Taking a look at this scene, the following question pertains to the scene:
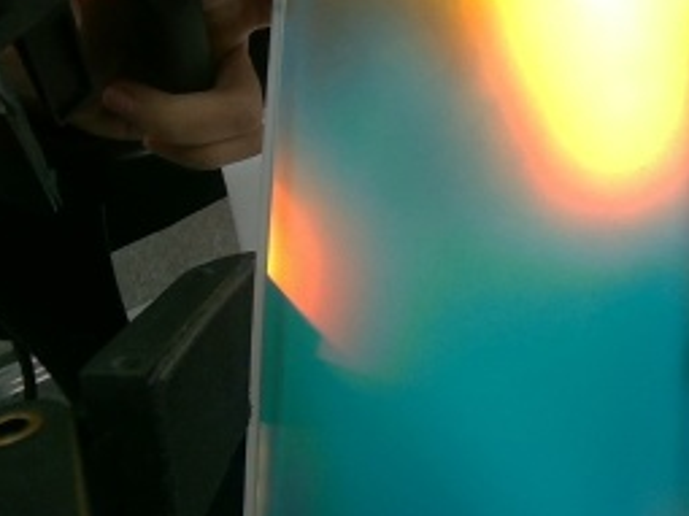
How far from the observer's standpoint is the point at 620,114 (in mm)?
79

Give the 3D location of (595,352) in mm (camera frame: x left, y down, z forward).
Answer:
(-35, 13, 79)

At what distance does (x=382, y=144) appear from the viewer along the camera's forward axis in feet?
0.278

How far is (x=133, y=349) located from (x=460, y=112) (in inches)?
2.05

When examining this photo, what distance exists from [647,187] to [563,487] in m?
0.044

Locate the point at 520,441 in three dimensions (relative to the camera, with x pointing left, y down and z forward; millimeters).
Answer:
(-24, 25, 79)

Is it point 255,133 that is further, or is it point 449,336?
point 255,133

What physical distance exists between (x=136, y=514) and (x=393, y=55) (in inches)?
2.62

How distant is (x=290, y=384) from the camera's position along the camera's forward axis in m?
0.084

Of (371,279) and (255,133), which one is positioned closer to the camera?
(371,279)

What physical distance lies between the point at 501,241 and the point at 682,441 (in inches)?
1.48

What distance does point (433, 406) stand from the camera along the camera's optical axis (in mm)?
80

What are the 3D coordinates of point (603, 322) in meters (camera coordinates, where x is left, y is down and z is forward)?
(-0.037, 0.009, 0.079)

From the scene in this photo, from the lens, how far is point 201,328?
0.072 m

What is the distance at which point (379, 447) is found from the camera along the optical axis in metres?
0.081

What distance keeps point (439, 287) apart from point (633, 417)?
33 millimetres

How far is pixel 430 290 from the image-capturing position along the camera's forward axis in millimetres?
81

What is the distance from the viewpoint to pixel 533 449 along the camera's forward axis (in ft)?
0.257

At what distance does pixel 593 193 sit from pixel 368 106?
0.113 ft

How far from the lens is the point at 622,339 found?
78mm
